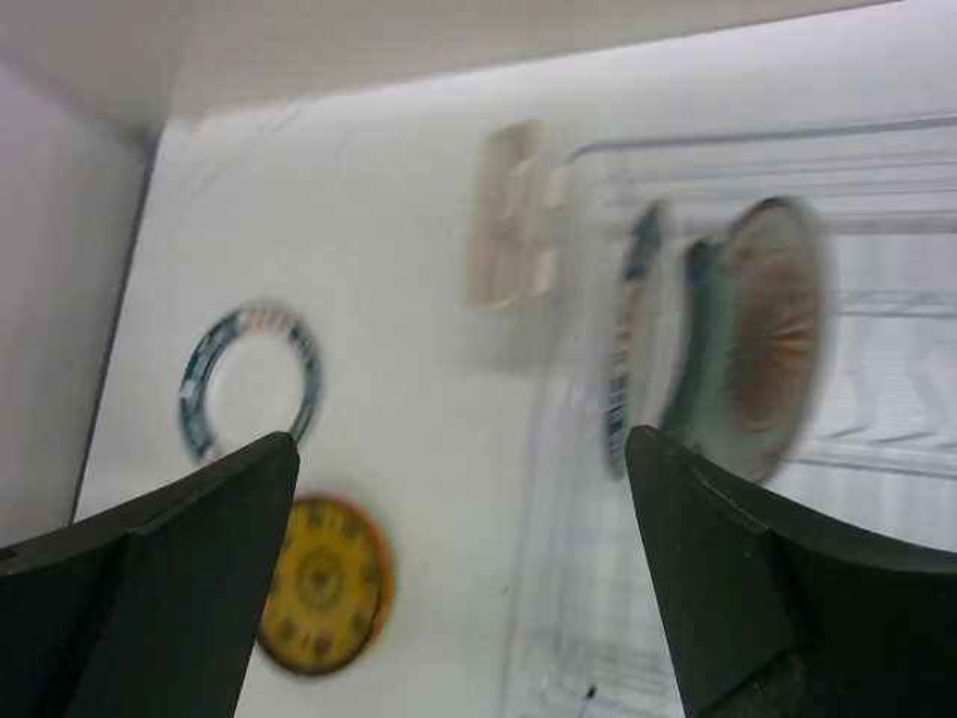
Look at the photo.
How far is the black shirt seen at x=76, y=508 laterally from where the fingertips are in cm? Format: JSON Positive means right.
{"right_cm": null}
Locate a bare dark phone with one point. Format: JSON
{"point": null}
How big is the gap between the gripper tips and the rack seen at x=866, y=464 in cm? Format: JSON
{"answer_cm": 36.7}
